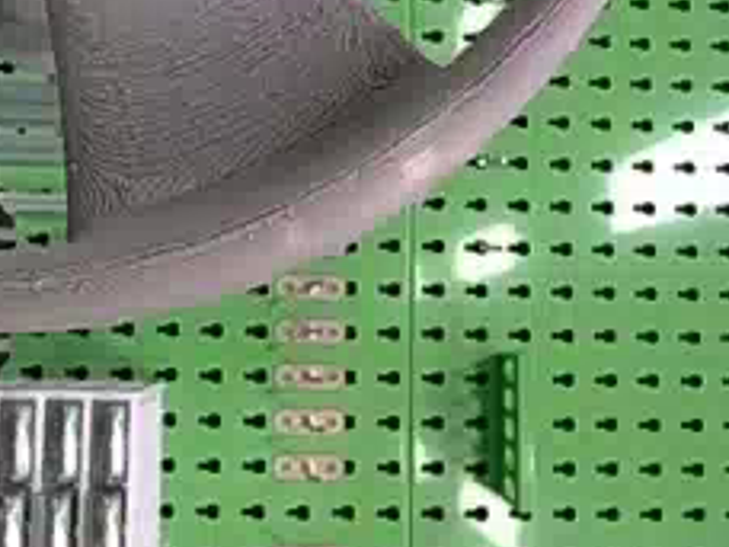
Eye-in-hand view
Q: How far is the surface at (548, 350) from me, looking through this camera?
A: 29.6 inches.
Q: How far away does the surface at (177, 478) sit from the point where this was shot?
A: 27.0 inches.
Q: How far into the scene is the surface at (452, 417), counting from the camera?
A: 28.7 inches.
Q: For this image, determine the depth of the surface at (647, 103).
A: 31.6 inches.
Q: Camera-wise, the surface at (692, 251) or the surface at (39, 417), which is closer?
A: The surface at (39, 417).
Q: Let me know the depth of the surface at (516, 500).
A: 26.7 inches.
